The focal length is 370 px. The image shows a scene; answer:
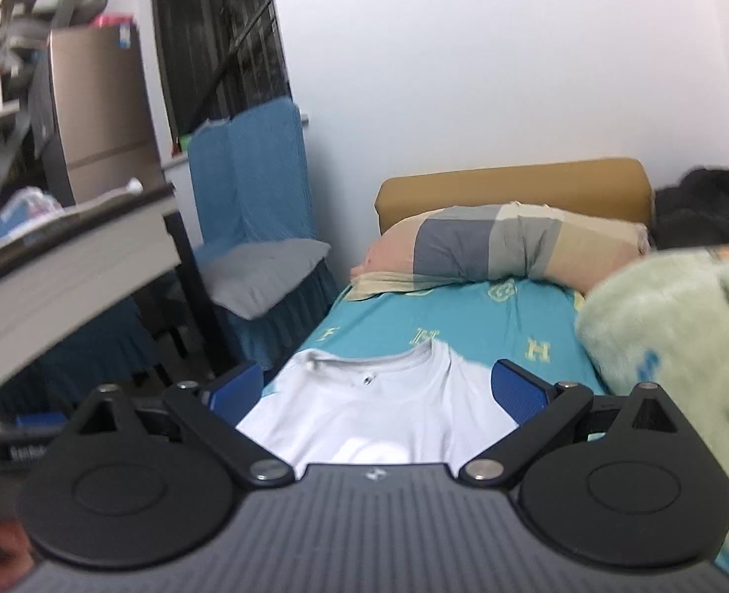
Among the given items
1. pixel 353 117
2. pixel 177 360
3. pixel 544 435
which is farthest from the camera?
pixel 177 360

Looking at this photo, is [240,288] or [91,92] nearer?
[240,288]

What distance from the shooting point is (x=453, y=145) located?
3.338ft

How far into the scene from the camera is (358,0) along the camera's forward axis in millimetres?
912

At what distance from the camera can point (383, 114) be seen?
3.529 ft

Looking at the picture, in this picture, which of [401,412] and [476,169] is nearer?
[401,412]

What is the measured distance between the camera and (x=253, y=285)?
96.4 cm

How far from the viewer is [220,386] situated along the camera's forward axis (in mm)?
100

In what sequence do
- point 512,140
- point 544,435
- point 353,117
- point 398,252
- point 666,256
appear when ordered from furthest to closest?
1. point 353,117
2. point 512,140
3. point 398,252
4. point 666,256
5. point 544,435

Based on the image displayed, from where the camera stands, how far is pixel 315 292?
1.172 meters

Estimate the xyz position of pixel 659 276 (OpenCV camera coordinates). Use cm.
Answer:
(33.3, -1.8, 31.9)

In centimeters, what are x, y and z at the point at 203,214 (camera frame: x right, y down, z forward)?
(-72.7, -36.2, 152.1)

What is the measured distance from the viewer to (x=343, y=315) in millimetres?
742

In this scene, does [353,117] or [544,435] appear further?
[353,117]

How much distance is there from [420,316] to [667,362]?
1.451 feet

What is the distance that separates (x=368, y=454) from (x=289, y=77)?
1.281m

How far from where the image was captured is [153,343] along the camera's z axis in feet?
3.811

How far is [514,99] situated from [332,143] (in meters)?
0.636

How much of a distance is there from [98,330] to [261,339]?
0.578 m

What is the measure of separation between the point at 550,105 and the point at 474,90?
22.4 cm

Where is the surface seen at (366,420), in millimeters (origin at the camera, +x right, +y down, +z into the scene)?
(2, 157, 448)

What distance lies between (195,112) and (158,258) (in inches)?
45.72

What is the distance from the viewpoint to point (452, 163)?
104.4 cm
